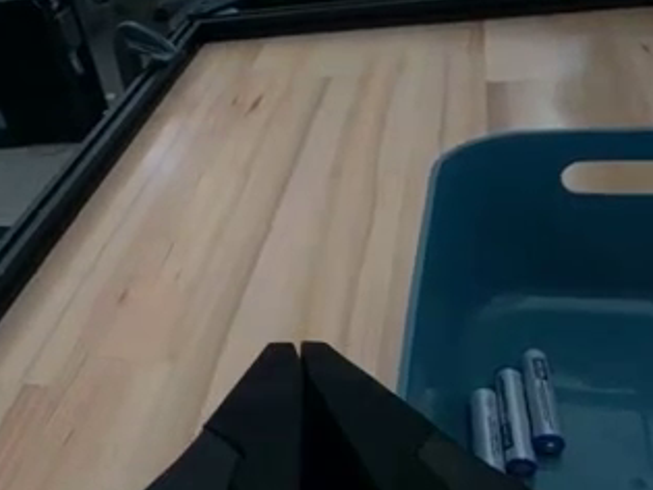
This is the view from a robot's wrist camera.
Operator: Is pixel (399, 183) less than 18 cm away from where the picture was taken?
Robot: No.
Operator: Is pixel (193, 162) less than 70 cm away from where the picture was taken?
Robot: Yes.
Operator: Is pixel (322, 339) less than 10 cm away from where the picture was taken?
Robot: No.
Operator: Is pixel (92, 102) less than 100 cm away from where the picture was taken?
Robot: No.
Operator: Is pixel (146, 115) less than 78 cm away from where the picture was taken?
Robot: Yes.
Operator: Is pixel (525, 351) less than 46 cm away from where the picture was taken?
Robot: Yes.
